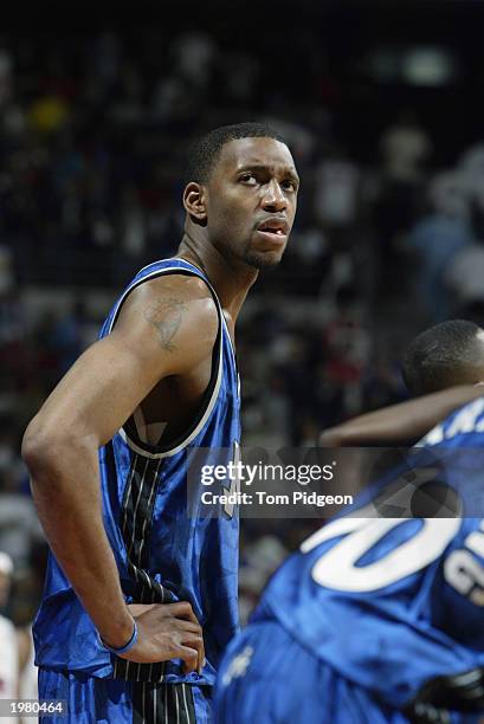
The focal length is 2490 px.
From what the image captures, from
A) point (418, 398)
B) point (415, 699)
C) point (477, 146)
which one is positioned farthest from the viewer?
point (477, 146)

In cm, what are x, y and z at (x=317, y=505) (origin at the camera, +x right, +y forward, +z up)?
(15, 504, -29)

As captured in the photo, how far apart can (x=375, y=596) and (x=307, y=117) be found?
17397 millimetres

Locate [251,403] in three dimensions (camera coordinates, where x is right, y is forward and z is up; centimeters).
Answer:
(3, 797, -13)

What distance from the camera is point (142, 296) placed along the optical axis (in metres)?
4.71

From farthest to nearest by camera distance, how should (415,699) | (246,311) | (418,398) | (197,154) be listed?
(246,311)
(197,154)
(418,398)
(415,699)

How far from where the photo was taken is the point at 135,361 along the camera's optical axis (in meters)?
4.49

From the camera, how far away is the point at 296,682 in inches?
154

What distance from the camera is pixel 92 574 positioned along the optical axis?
445cm

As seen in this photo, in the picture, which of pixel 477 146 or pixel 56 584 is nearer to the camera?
pixel 56 584

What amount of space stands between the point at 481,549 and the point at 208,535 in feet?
3.99

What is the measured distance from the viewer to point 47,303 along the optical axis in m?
15.8

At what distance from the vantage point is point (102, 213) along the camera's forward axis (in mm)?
17422

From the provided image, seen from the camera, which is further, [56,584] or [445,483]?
[56,584]

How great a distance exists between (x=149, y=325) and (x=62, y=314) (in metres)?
10.9

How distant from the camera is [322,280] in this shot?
16.6 meters

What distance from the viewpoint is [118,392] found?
4410 mm

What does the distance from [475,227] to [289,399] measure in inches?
282

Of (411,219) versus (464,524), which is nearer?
(464,524)

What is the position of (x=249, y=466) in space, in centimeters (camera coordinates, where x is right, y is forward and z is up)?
(1, 508, -21)

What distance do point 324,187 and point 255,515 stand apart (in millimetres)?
13716

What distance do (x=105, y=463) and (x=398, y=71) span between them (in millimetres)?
19282

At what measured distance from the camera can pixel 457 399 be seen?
4.28 metres
